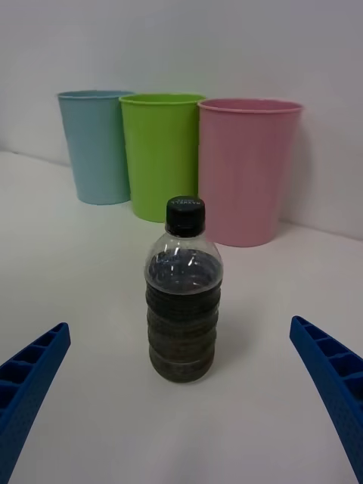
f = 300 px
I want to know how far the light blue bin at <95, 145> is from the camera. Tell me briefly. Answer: Maybe 607 millimeters.
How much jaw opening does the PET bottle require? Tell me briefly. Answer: Around 64 millimeters across.
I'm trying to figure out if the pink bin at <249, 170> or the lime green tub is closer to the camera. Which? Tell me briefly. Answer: Closer: the pink bin
